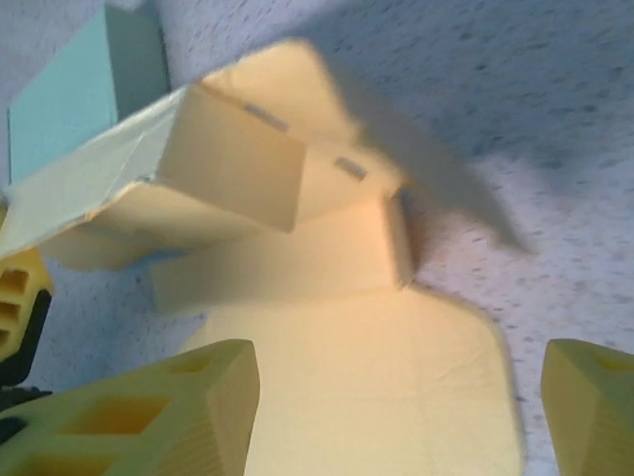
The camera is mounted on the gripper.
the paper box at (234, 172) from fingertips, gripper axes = Left: 49 mm, up: 6 mm and forward: 68 mm.
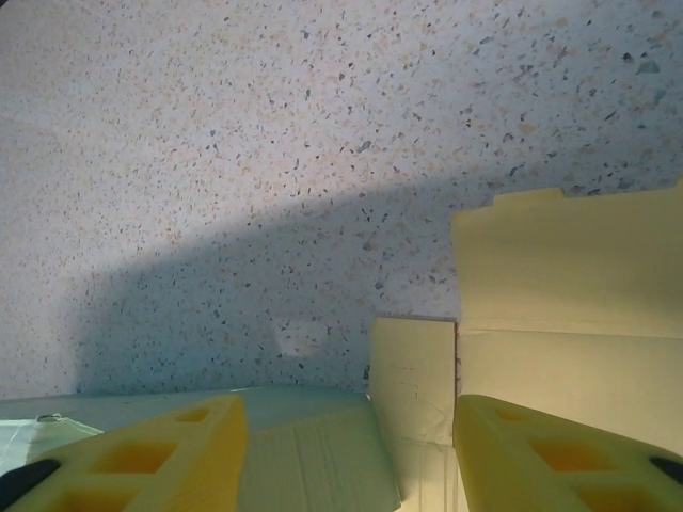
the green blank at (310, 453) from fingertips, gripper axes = Left: 12 mm, down: 42 mm and forward: 23 mm.
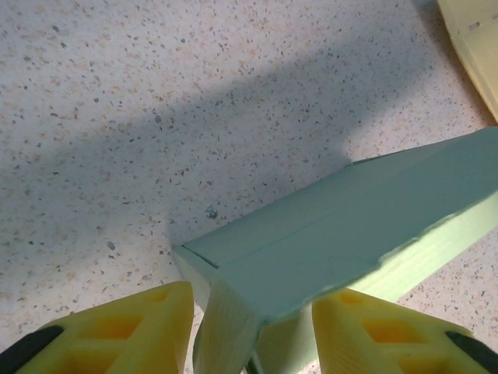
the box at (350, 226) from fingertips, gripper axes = Right: 30 mm, up: 19 mm and forward: 12 mm.
